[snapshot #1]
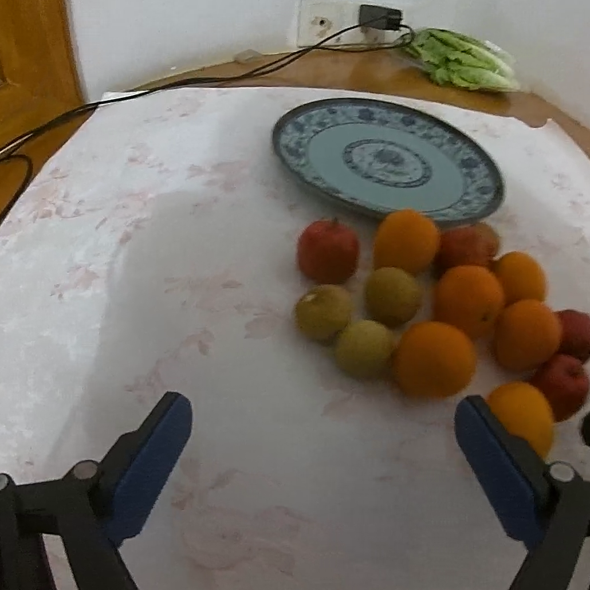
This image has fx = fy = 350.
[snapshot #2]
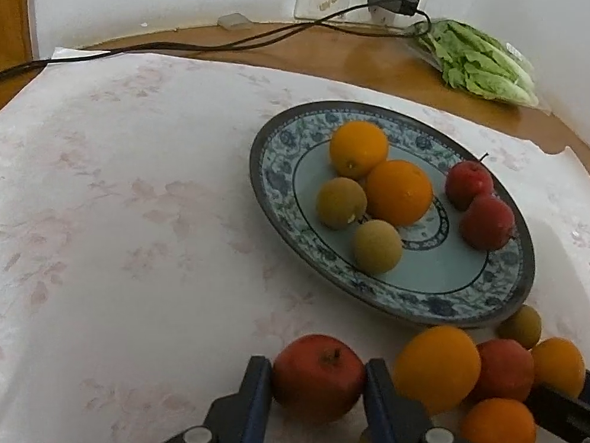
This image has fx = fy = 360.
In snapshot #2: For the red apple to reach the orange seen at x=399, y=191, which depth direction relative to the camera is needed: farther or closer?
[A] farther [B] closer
[A]

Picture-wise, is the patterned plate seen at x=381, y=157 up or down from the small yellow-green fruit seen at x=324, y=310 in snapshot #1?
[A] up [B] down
[A]

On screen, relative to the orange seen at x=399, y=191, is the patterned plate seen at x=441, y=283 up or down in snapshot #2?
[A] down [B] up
[A]

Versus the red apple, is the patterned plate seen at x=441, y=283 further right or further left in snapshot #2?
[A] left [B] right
[B]

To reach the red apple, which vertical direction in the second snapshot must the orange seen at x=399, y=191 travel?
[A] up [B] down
[B]

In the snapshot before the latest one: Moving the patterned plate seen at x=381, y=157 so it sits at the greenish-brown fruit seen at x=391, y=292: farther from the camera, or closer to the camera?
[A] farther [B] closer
[B]

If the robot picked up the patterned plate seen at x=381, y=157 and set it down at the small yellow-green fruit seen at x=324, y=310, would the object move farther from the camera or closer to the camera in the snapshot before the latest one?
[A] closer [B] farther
[A]

